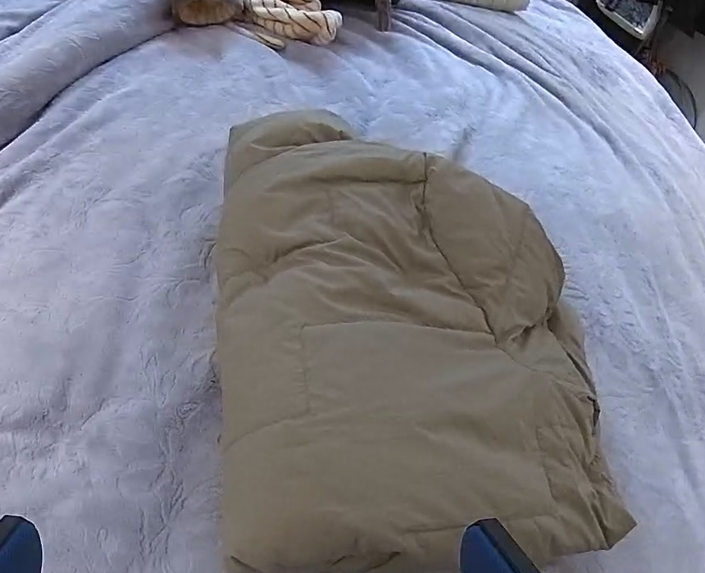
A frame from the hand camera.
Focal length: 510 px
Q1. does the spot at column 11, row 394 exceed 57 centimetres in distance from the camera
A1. no

